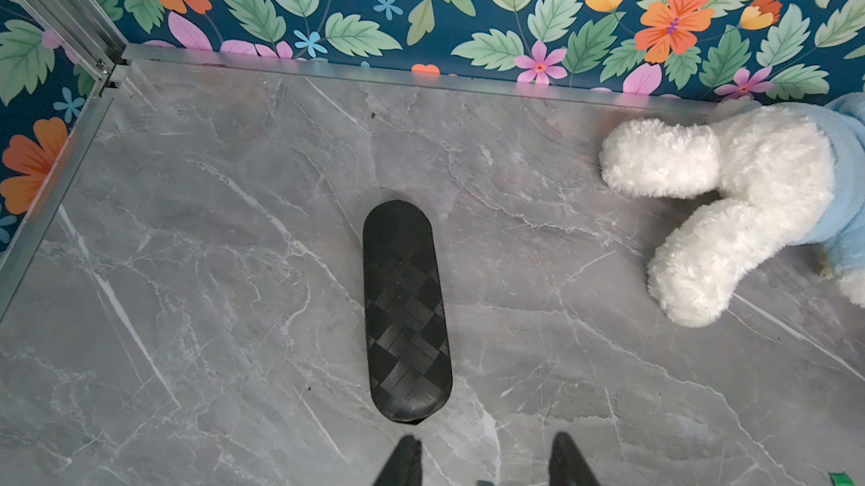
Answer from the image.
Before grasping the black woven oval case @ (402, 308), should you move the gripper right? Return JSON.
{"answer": false}
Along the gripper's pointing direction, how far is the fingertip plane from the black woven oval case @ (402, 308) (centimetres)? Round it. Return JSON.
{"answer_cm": 18}
